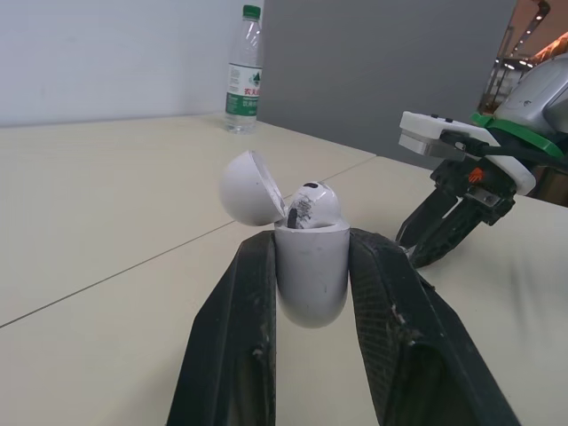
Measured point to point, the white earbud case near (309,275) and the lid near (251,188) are 26 millimeters apart.
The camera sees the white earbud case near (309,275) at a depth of 87 millimeters.
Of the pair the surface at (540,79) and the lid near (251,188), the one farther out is the surface at (540,79).
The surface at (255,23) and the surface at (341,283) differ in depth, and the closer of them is the surface at (341,283).
